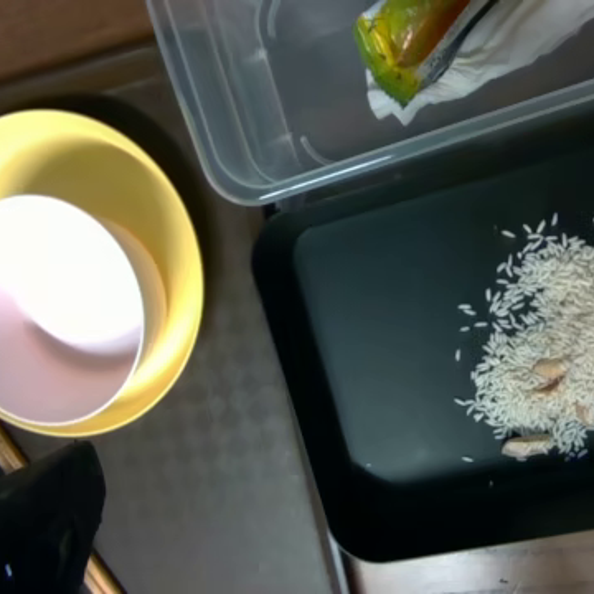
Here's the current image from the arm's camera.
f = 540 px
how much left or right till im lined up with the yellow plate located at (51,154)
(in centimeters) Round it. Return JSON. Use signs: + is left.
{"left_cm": 18}
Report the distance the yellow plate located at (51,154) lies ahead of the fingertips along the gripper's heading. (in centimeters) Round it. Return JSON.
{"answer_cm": 24}
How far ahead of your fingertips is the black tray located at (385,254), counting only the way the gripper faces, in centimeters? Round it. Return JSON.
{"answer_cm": 20}
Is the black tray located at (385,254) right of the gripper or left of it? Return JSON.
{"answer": "right"}
